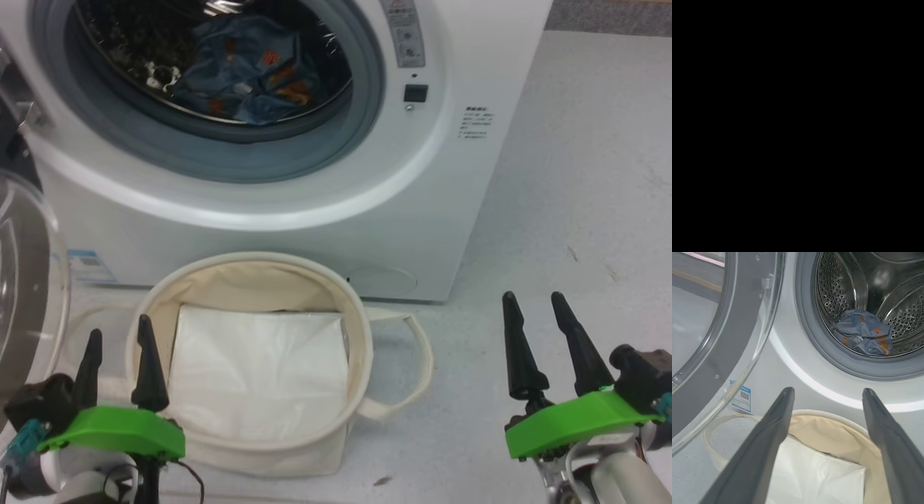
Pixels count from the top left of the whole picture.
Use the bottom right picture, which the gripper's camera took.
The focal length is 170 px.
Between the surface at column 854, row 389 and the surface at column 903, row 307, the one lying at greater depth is the surface at column 903, row 307.
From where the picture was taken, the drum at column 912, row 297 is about 514 mm away.
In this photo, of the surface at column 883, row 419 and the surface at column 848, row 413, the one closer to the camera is the surface at column 883, row 419.
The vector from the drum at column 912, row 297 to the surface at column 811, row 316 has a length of 426 mm.
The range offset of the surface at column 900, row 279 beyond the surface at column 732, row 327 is 247 mm.
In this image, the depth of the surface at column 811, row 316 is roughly 343 mm.
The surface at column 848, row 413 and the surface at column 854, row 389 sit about 68 mm from each other.
